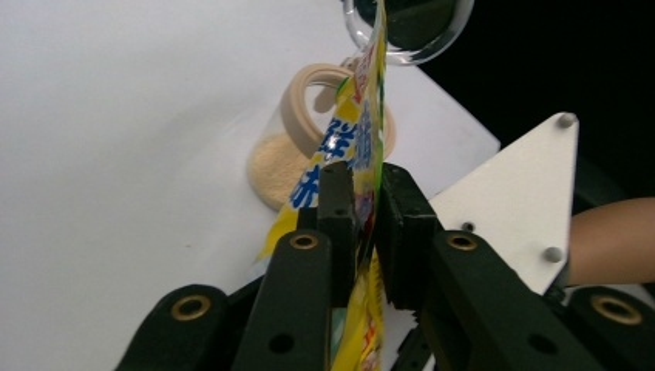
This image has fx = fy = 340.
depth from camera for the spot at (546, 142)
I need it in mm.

134 mm

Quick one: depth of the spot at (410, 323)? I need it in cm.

27.8 cm

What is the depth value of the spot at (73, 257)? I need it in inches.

7.5 in

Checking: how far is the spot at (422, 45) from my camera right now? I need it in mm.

230 mm

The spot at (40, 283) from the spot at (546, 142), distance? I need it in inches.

10.1 in

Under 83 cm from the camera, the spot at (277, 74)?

Yes

